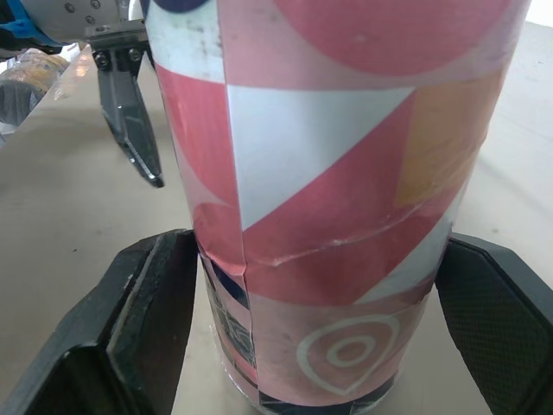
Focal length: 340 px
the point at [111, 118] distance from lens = 0.149 m
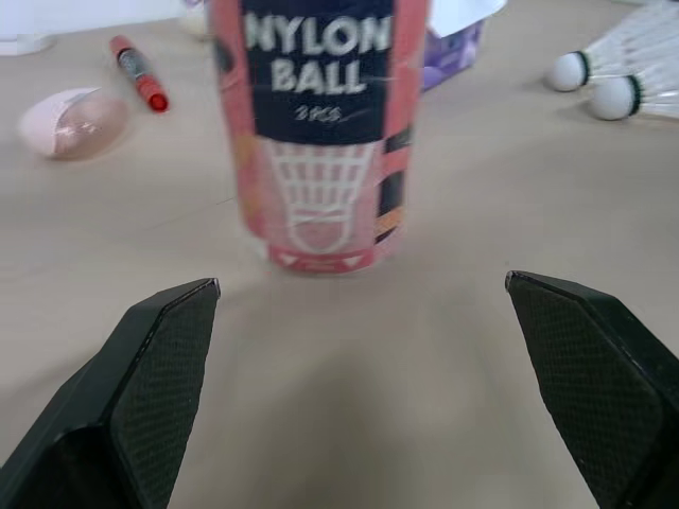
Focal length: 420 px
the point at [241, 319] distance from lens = 0.130 m
